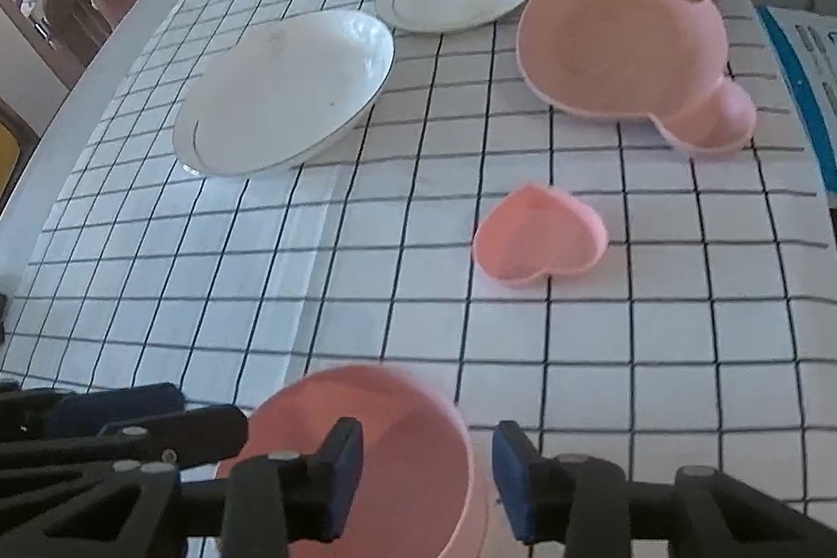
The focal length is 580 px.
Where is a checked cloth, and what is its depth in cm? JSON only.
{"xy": [673, 329], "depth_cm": 30.2}
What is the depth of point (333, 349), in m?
0.353
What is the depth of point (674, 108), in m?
0.358
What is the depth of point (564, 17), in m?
0.426
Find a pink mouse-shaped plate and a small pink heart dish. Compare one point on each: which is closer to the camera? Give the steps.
Pink mouse-shaped plate: pixel (626, 46), depth ≈ 41.2 cm
Small pink heart dish: pixel (538, 233), depth ≈ 34.6 cm
Depths: 34.6 < 41.2
Answer: small pink heart dish
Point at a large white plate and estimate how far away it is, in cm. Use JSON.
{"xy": [284, 92], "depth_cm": 48.5}
